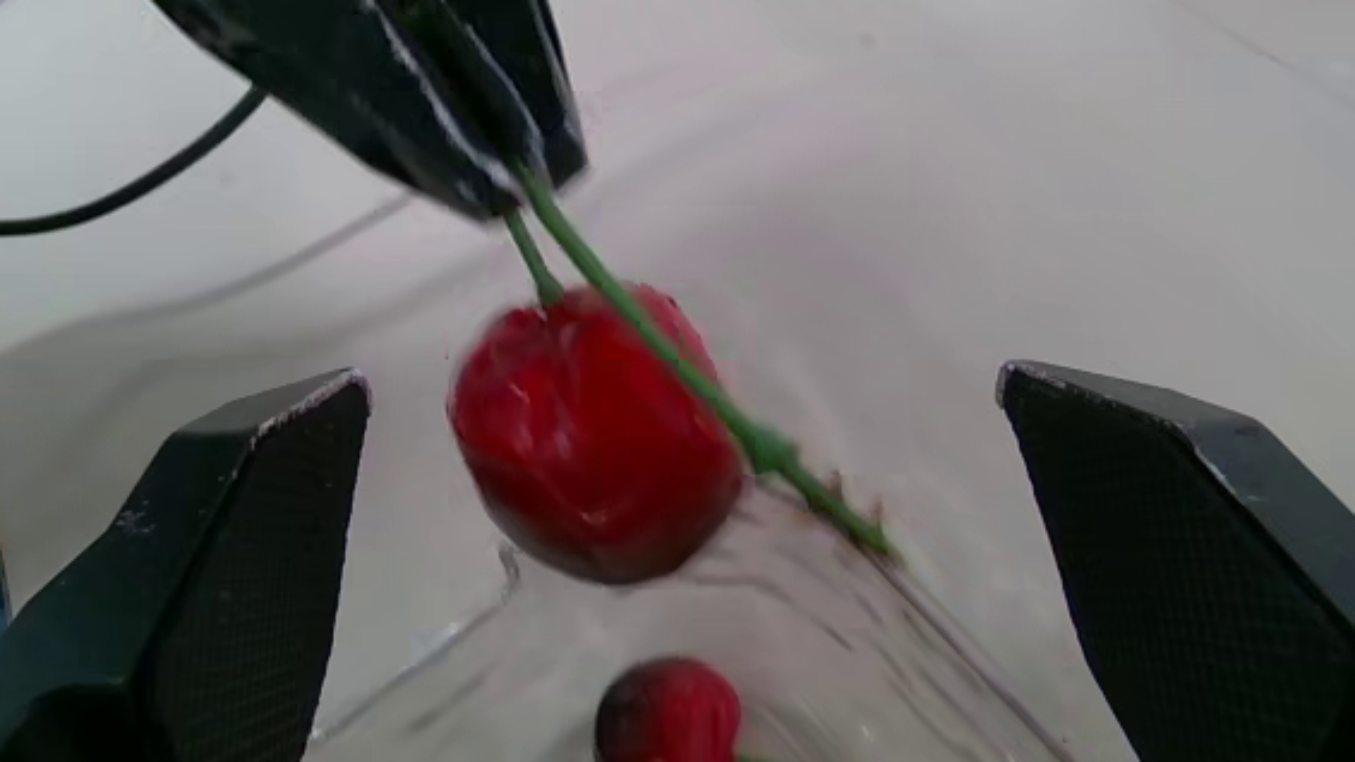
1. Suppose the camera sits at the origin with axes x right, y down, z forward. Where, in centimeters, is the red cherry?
[0.0, 1.3, 8.8]
